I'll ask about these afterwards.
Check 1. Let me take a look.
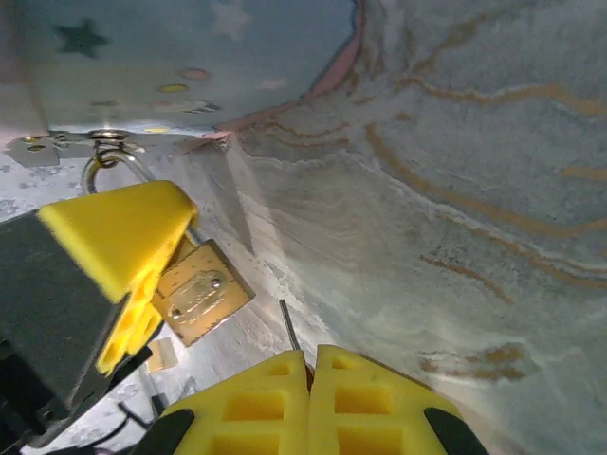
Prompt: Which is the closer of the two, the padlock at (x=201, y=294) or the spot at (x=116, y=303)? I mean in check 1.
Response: The spot at (x=116, y=303), by the look of it.

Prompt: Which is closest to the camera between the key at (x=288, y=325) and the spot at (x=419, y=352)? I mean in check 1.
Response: I'd say the spot at (x=419, y=352).

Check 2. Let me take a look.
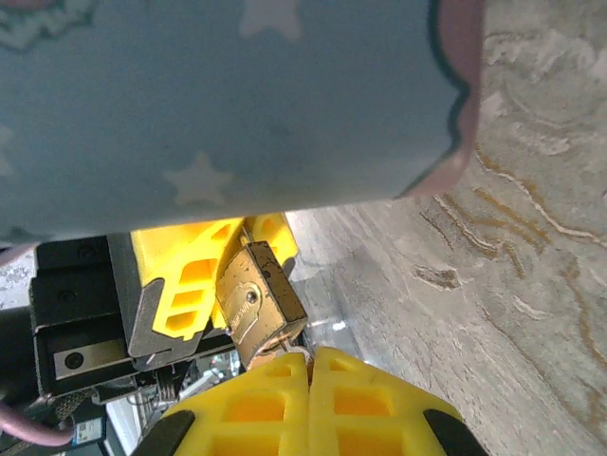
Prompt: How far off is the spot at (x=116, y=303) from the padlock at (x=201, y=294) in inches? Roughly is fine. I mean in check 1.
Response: roughly 1 inch

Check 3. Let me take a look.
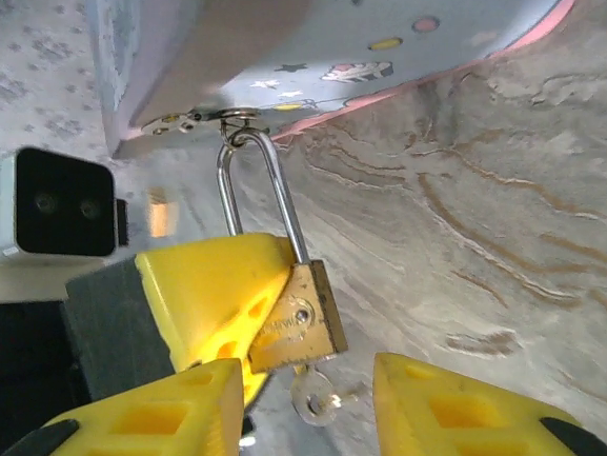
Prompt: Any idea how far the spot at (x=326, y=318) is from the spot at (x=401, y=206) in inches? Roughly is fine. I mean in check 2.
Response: Around 7 inches.

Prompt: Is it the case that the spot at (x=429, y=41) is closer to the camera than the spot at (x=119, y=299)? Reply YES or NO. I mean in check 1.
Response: YES

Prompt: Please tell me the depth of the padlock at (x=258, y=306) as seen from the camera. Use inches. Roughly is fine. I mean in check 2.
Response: The camera is 4 inches from the padlock at (x=258, y=306).

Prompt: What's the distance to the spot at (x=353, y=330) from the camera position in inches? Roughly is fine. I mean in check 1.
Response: It's roughly 4 inches from the lens.

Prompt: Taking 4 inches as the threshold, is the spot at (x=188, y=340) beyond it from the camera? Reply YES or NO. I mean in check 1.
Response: YES

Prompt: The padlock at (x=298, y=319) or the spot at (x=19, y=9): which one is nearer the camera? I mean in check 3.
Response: Going with the padlock at (x=298, y=319).

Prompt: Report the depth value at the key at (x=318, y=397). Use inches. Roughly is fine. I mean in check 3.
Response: That's 4 inches.

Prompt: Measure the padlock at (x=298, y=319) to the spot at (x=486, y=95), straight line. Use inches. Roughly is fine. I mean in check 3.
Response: Roughly 3 inches in a straight line.

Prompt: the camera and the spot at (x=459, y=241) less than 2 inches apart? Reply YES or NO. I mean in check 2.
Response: NO

